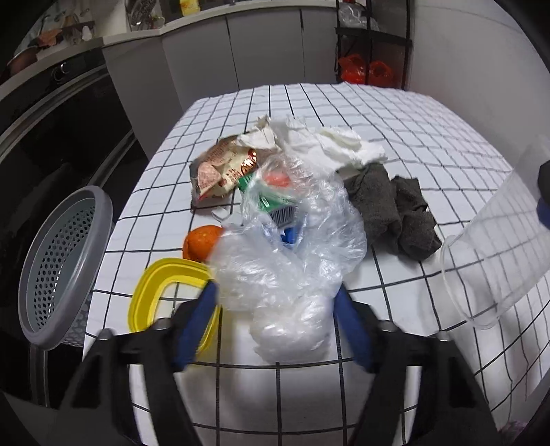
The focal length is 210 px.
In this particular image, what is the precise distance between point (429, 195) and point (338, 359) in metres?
0.181

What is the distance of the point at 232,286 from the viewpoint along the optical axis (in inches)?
4.37

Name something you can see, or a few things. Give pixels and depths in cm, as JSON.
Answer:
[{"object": "plastic bag", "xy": [288, 254], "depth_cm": 11.7}]

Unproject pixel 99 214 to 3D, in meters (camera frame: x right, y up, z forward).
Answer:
(-0.206, 0.017, 0.183)

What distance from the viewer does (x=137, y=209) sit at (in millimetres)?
207

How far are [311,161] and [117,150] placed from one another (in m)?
0.672

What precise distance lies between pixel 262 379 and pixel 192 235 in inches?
4.38

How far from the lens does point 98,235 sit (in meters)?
0.169

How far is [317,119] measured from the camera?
0.288m

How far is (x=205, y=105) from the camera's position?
39.7cm

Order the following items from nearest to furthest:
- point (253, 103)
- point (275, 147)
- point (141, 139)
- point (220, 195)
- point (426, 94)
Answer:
point (275, 147) → point (220, 195) → point (253, 103) → point (426, 94) → point (141, 139)

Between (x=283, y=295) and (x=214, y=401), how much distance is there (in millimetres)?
85

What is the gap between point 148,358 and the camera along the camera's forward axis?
5.4 centimetres

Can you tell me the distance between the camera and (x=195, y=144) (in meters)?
0.280

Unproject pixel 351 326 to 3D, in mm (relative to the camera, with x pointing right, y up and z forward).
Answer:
(35, -45, 85)

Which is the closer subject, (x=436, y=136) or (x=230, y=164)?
(x=230, y=164)

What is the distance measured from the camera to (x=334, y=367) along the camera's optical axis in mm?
103

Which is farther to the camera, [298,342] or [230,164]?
[230,164]
